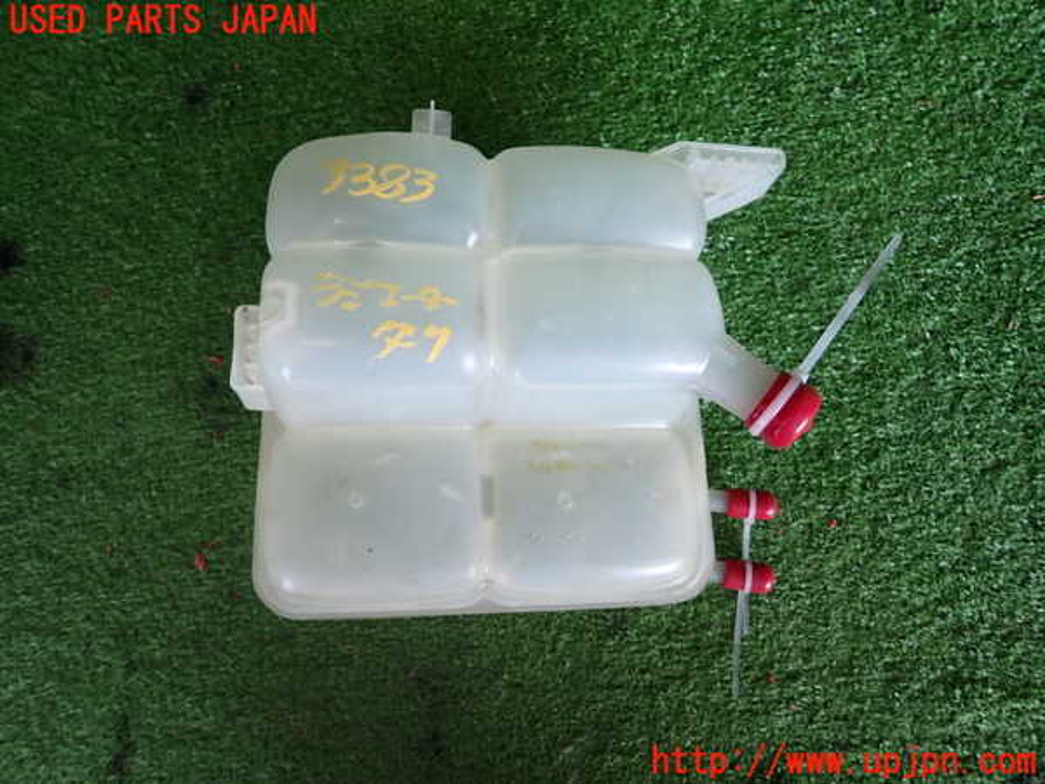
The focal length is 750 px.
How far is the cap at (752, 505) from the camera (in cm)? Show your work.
Edge pixels: (724, 503), (779, 507)
Actual size ~ 2.8 cm
Apparent size = sqrt((779 - 724)**2 + (507 - 503)**2) = 55 px
Depth = focal length * actual size / apparent size = 750 * 2.8 / 55 = 38.2 cm
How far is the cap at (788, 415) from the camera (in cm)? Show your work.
Edge pixels: (810, 384), (764, 443)
Actual size ~ 3.8 cm
Apparent size = sqrt((810 - 764)**2 + (443 - 384)**2) = 75 px
Depth = focal length * actual size / apparent size = 750 * 3.8 / 75 = 38.0 cm
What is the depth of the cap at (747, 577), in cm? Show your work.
Edge pixels: (719, 573), (776, 580)
Actual size ~ 2.8 cm
Apparent size = sqrt((776 - 719)**2 + (580 - 573)**2) = 57 px
Depth = focal length * actual size / apparent size = 750 * 2.8 / 57 = 36.8 cm
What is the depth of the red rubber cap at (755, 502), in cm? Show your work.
Edge pixels: (725, 504), (779, 507)
Actual size ~ 2.7 cm
Apparent size = sqrt((779 - 725)**2 + (507 - 504)**2) = 54 px
Depth = focal length * actual size / apparent size = 750 * 2.7 / 54 = 37.5 cm
